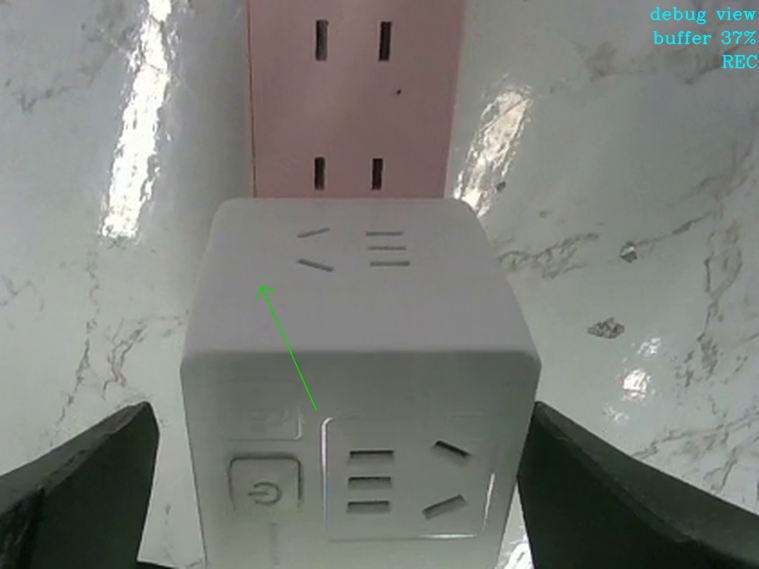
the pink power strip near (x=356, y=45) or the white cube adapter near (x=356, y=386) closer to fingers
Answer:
white cube adapter
